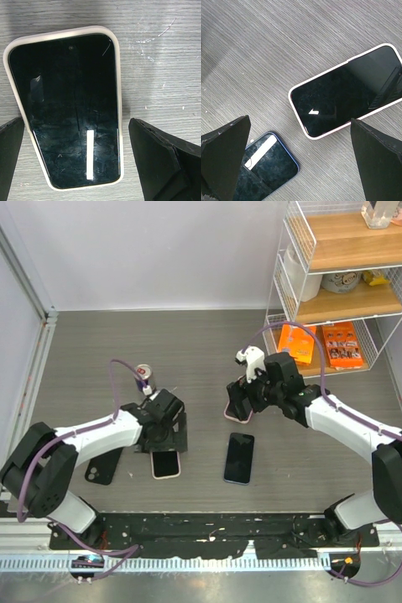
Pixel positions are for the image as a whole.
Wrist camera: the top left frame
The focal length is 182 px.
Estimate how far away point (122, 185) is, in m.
0.208
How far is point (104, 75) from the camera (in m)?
0.126
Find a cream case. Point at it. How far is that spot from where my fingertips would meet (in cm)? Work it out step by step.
Where the fingertips would meet: at (78, 123), depth: about 14.9 cm
Cream case: at (66, 104), depth: about 13.6 cm
Forward = object depth - fingertip depth = 13.6 - 14.9 = -1.3 cm
Right of the fingertips: about -0.9 cm
Down from the fingertips: about -1.5 cm
Distance = sqrt(forward^2 + right^2 + down^2) = sqrt((-1.3)^2 + (-0.9)^2 + (-1.5)^2) = 2.2 cm
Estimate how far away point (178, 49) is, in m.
0.132
